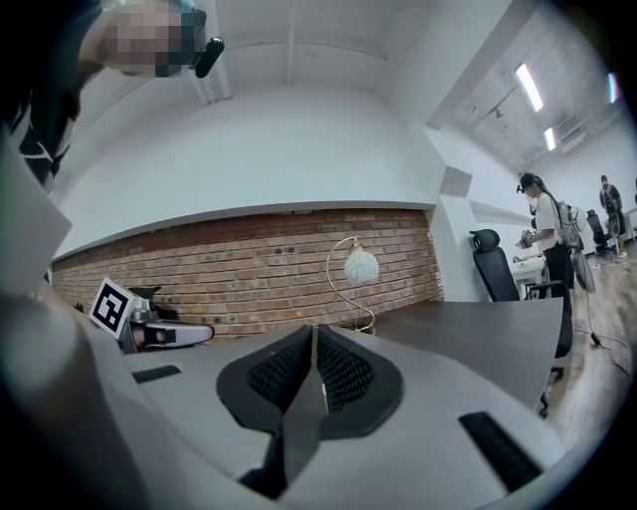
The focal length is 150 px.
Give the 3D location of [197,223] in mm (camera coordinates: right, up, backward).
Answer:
(-798, 189, -826)

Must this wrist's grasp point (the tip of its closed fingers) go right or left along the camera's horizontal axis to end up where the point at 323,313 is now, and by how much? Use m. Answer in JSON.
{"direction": "right", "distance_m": 0.037}

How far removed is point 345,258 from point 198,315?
950 millimetres

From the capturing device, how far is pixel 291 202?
0.795 m

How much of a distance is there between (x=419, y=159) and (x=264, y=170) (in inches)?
47.94

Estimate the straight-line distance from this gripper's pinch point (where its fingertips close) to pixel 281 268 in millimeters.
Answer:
761

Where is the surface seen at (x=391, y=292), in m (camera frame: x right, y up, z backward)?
(0.467, -0.257, -0.888)

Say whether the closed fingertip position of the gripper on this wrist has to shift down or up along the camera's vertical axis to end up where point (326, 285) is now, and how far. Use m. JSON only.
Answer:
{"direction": "down", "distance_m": 0.138}

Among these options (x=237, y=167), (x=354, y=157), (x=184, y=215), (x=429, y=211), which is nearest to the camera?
(x=184, y=215)

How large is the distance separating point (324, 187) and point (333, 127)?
670mm

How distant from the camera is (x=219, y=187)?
0.763 meters

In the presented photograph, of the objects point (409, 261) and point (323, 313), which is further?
point (409, 261)

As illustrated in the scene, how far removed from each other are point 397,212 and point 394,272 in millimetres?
461

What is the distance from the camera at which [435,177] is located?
0.900 m

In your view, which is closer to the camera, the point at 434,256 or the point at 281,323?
the point at 281,323

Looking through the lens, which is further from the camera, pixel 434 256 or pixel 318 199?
pixel 434 256

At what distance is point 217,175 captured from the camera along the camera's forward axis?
781 millimetres

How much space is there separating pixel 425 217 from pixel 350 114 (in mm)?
1176

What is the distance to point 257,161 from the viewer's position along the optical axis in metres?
0.837

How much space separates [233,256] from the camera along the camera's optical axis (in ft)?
2.674

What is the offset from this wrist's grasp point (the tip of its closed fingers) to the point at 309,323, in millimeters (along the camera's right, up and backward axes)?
(-46, -340, -677)

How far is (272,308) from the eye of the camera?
2.551 ft

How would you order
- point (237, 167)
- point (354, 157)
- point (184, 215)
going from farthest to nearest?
point (354, 157), point (237, 167), point (184, 215)

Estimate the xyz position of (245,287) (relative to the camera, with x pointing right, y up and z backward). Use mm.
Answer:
(-411, -198, -784)

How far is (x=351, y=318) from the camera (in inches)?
32.23

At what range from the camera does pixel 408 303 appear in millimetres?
884

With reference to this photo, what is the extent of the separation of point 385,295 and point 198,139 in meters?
1.821
